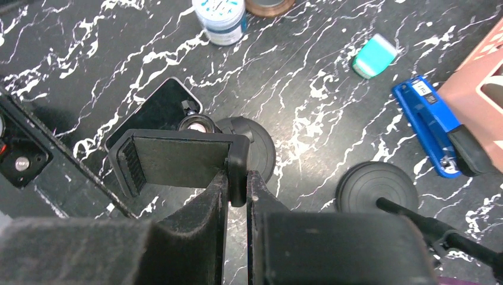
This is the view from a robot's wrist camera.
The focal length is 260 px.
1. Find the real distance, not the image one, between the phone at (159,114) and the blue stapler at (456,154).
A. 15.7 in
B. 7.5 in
A. 15.7 in
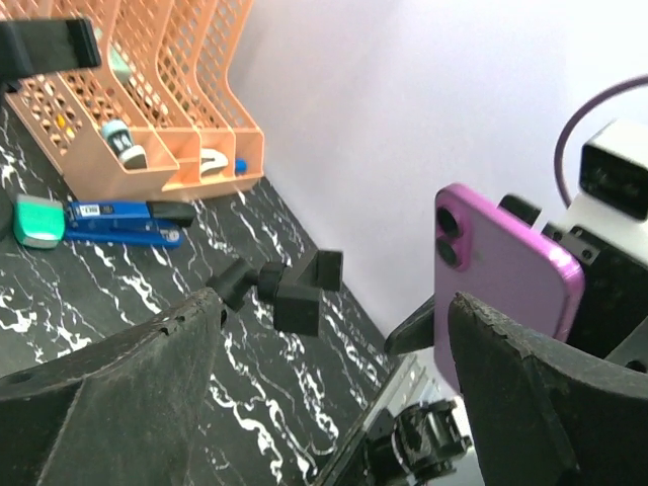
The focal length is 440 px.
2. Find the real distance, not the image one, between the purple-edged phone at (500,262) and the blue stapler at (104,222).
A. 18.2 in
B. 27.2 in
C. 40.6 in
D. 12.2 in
A. 18.2 in
